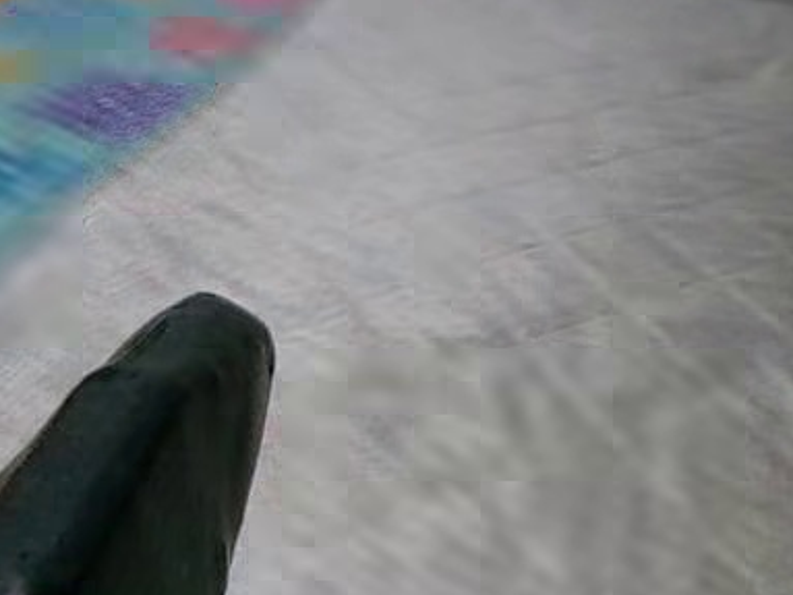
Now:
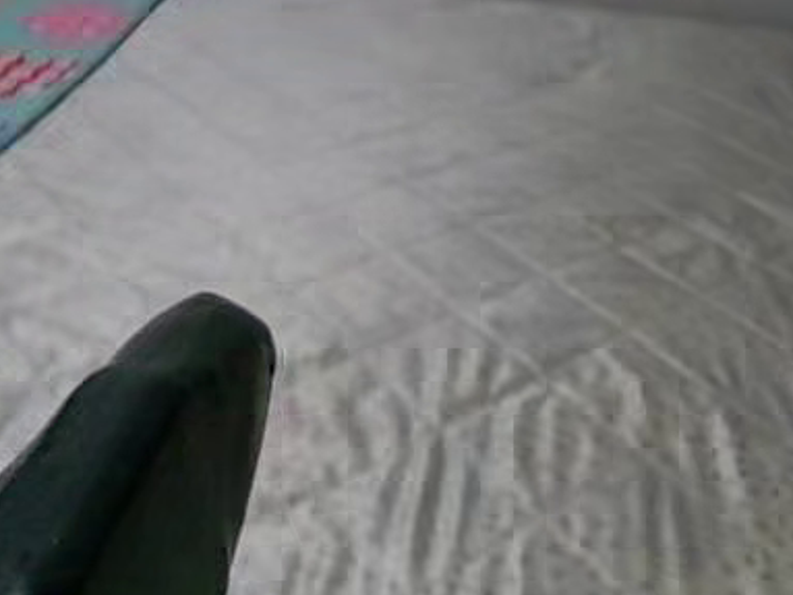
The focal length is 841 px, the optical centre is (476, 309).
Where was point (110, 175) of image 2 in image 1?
[286, 142]
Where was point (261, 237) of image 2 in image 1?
[428, 215]
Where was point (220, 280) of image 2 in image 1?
[387, 255]
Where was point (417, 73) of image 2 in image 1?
[586, 60]
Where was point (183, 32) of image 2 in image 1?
[357, 5]
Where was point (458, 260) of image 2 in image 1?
[624, 255]
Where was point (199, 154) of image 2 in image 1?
[370, 127]
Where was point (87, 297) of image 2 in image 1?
[262, 260]
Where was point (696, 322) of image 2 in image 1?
out of view
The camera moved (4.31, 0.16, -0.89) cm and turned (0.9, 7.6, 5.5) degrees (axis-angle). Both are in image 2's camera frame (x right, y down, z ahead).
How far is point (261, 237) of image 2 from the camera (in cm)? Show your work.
Match in image 1: (428, 215)
Lens distortion: small
Corrected for the turn = (428, 215) rotated by (-0.9, -7.6, -5.5) degrees = (307, 237)
Parallax in x = 307 − 261 = 46 px
Pixels from centre = 307 − 476 = -169 px
Depth = (focal length × move right − pixels from centre × move ahead) ÷ parallax = (841 × 4.31 − (-169) × (-0.89)) ÷ 46 = (3624.71 − 150.41) ÷ 46 = 3474.3 ÷ 46 = 75.5 cm
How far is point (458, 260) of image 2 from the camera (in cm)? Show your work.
Match in image 1: (624, 255)
Lens distortion: small
Corrected for the turn = (624, 255) rotated by (-0.9, -7.6, -5.5) degrees = (506, 260)
Parallax in x = 506 − 458 = 48 px
Pixels from centre = 506 − 476 = 30 px
Depth = (focal length × move right − pixels from centre × move ahead) ÷ parallax = (841 × 4.31 − 30 × (-0.89)) ÷ 48 = (3624.71 − (-26.7)) ÷ 48 = 3651.41 ÷ 48 = 76.1 cm
